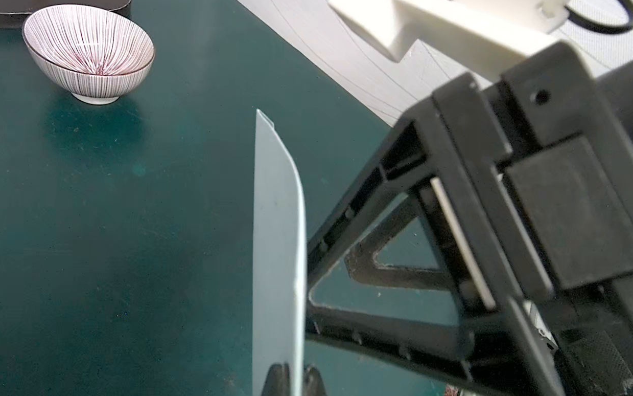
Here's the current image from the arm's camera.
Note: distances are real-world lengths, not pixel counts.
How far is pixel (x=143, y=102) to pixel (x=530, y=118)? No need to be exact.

393 mm

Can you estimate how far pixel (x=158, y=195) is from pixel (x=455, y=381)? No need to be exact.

292 mm

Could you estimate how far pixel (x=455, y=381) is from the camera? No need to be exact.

88 mm

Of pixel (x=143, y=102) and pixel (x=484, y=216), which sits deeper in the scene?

pixel (x=143, y=102)

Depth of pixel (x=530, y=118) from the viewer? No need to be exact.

76 mm

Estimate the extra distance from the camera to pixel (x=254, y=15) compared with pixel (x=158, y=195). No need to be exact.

304 mm

